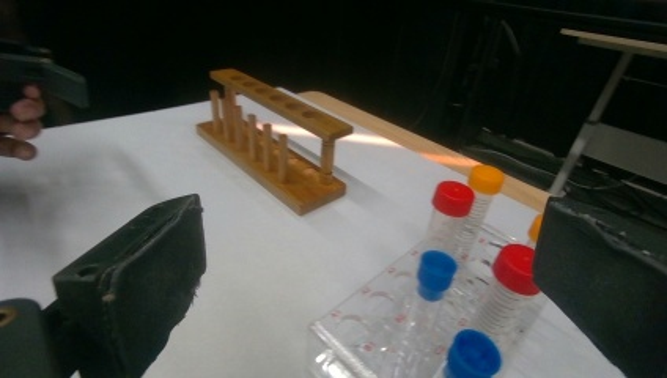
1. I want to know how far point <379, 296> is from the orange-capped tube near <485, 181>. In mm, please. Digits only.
97
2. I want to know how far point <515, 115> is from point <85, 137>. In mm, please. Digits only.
2167
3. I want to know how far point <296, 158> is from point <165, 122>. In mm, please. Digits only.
236
